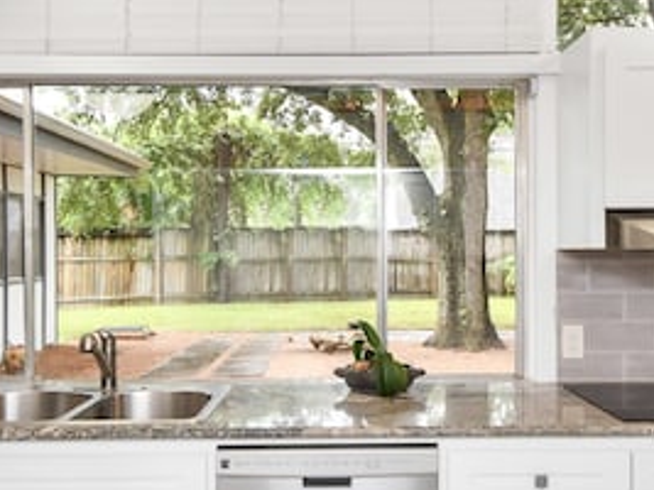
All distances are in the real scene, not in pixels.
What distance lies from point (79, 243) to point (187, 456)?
1.16 m

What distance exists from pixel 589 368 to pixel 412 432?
0.98 m

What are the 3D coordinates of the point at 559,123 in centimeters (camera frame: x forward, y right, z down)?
(290, 83, -43)

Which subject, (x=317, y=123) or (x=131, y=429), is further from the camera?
(x=317, y=123)

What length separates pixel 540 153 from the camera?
2922mm

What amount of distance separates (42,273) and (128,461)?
1097 millimetres

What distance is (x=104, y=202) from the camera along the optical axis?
121 inches

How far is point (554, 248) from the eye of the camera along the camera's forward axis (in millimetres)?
2911

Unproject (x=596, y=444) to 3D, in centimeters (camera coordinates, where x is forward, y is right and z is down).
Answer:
(222, 74, 55)

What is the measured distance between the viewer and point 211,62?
2930mm

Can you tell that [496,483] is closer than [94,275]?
Yes

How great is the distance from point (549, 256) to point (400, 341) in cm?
63

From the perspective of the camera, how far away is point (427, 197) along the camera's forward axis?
3.04m

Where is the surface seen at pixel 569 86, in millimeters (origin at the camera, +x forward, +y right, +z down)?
(2799, 835, -540)

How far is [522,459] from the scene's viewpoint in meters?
2.22

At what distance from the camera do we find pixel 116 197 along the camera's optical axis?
3051 mm

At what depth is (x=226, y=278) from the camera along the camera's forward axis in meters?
3.05

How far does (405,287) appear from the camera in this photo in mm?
3045

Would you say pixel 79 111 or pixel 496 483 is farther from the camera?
pixel 79 111

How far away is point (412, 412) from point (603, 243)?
0.84 m

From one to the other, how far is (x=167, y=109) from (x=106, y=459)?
137 cm
